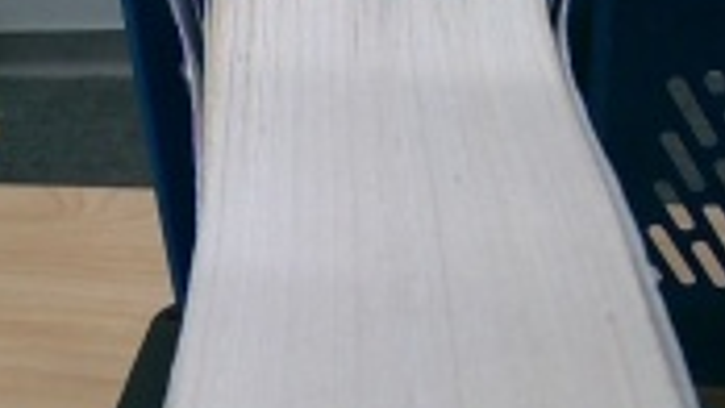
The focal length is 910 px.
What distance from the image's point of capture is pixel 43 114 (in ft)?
5.436

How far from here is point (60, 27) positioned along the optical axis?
1.702m

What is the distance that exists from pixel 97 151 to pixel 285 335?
153.2 cm

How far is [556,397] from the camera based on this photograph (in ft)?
0.255

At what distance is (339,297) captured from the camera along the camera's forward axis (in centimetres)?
8.5

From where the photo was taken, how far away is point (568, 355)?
8.1 cm

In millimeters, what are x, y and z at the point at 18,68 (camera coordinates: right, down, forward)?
(-676, -264, 1766)

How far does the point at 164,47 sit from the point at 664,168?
172 mm

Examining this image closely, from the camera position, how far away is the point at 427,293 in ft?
0.282

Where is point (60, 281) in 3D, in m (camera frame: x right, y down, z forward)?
(-0.151, 0.038, 0.440)

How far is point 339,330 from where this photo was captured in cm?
8.2

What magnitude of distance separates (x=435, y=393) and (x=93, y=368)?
0.345 metres

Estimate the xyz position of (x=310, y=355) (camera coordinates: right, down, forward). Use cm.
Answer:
(-0.5, 1.4, 8.0)

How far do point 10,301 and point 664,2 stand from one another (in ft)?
1.075

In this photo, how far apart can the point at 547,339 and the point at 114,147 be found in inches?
60.16

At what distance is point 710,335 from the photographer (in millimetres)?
326

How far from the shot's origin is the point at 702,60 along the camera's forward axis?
260 millimetres

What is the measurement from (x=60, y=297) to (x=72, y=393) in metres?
0.063
